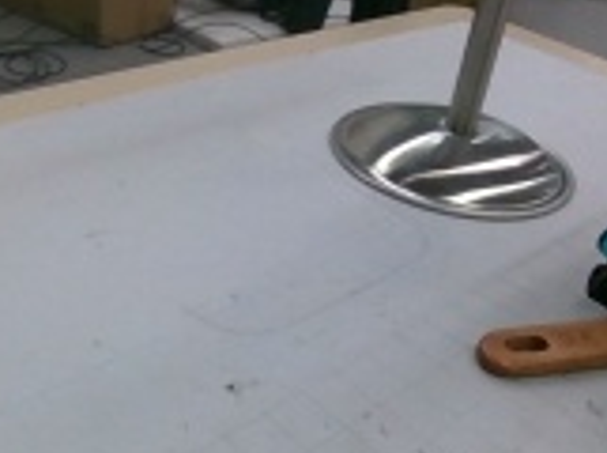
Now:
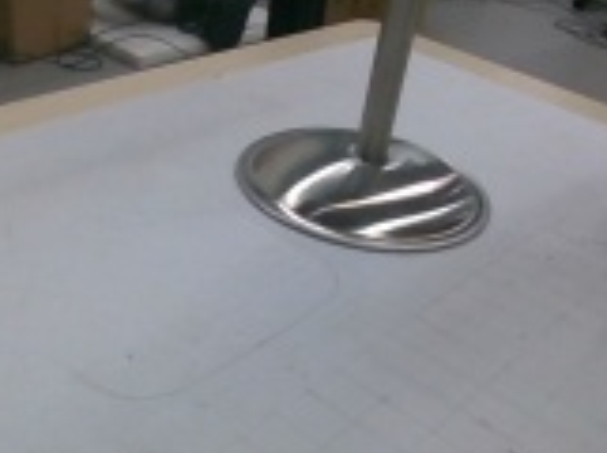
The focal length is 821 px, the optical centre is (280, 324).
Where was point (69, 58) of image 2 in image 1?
[153, 43]
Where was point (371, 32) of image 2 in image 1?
[458, 16]
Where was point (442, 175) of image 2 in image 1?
[529, 151]
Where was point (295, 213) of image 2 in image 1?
[387, 179]
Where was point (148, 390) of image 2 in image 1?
[251, 327]
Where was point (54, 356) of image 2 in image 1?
[166, 293]
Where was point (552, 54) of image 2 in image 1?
out of view
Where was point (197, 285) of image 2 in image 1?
[295, 238]
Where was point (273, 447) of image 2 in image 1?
[365, 382]
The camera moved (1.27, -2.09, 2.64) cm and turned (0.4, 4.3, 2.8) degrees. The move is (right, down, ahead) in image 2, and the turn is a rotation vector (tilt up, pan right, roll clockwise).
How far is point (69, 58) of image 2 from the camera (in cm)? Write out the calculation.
Same point in image 1: (153, 43)
Lens distortion: small
Without the rotation = (153, 43) rotated by (-0.4, -4.3, -2.8) degrees = (76, 53)
Parallax in x = 76 - 69 = 7 px, too small to triangulate
Depth by eye ~ 226.9 cm
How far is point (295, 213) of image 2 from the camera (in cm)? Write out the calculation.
Same point in image 1: (387, 179)
Lens distortion: small
Without the rotation = (387, 179) rotated by (-0.4, -4.3, -2.8) degrees = (318, 182)
Parallax in y = 182 - 213 = -31 px
Pixels from centre = 182 - 324 = -142 px
Depth = (focal length * move down - pixels from centre * move ahead) / parallax = (821 * (-2.09) - (-142) * 2.64) / (-31) = (-1715.89 - (-374.88)) / (-31) = -1341.01 / (-31) = 43.3 cm
